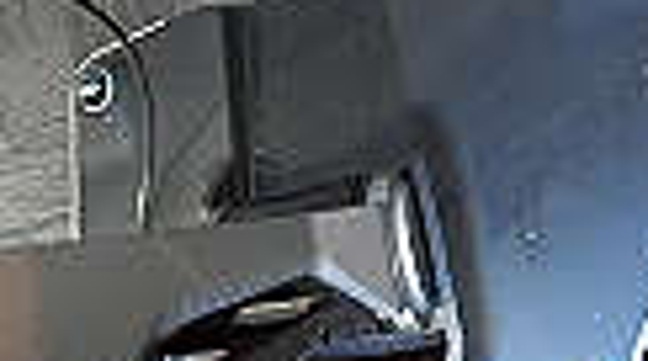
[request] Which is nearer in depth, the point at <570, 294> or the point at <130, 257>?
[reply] the point at <130, 257>
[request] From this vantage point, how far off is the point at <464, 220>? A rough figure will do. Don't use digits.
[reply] three hundred eighty-one millimetres
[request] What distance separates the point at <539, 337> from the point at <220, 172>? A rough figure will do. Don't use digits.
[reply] three hundred thirty-five millimetres
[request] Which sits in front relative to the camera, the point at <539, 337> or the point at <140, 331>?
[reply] the point at <140, 331>
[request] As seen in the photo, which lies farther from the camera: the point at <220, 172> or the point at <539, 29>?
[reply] the point at <220, 172>
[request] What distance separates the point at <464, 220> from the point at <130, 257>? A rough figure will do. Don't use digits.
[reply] two hundred ninety-eight millimetres
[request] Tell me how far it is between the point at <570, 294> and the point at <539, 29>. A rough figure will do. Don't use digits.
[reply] two hundred eighteen millimetres
